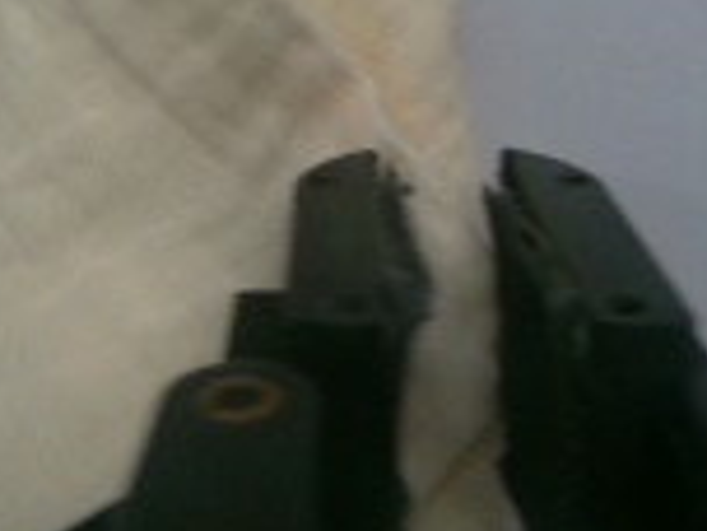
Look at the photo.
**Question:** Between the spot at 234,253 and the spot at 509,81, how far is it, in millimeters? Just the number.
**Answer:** 43

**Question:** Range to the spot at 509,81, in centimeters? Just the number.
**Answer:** 12.4

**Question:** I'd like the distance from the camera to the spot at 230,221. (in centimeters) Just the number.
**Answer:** 10.6

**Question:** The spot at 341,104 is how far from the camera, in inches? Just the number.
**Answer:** 4.2

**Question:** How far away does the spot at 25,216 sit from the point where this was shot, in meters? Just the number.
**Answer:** 0.106

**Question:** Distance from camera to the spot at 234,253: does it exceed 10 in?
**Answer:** No

